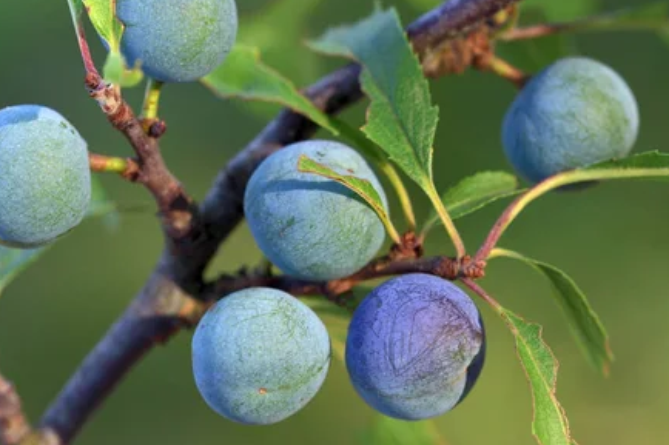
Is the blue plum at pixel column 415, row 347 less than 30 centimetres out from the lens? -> yep
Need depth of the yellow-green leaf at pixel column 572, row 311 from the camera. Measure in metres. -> Its depth is about 0.155 metres.
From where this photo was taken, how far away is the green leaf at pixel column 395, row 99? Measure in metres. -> The camera is 0.154 metres from the green leaf at pixel column 395, row 99.
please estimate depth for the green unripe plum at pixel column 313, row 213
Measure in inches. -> About 5.7 inches from the camera.
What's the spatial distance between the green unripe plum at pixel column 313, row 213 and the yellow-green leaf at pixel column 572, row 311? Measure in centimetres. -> It's about 3.1 centimetres.
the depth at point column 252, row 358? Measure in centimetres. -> Point column 252, row 358 sits about 13.7 centimetres away.
